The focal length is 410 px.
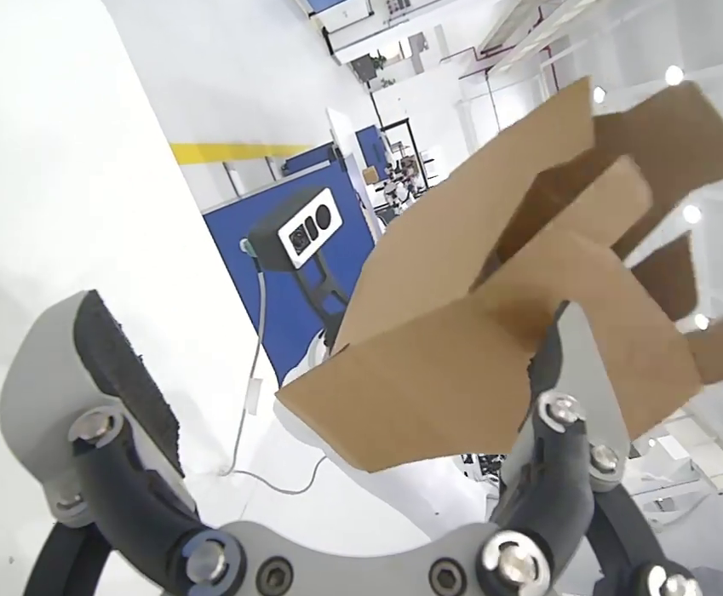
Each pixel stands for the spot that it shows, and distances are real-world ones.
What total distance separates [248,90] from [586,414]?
324.8 centimetres

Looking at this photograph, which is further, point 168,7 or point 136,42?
point 168,7

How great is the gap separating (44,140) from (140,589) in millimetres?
377

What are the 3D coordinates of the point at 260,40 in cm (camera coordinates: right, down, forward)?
(-87.5, -222.4, 343.5)

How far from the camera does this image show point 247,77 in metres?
2.926

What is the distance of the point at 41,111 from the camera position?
0.341 meters

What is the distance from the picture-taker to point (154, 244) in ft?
1.445

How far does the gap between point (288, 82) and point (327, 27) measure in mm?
2675

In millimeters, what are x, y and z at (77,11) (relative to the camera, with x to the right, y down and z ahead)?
(-307, -310, 415)

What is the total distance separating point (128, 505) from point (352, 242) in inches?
41.14

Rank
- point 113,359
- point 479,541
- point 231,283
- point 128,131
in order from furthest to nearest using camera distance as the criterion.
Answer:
1. point 231,283
2. point 128,131
3. point 113,359
4. point 479,541

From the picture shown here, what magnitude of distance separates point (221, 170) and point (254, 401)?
1.915m

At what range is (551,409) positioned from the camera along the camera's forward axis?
85 millimetres

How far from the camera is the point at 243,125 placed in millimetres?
2618

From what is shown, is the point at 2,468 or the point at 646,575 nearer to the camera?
the point at 646,575

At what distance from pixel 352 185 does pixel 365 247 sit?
16.7cm

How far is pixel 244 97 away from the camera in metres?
2.748

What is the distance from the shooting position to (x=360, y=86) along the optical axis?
6538mm

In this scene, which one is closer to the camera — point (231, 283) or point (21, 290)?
point (21, 290)

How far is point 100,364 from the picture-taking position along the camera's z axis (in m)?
0.079

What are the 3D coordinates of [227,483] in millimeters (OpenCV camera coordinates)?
(-146, 202, 440)

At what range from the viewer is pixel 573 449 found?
78mm

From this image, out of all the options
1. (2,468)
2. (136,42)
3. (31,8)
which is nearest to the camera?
(2,468)
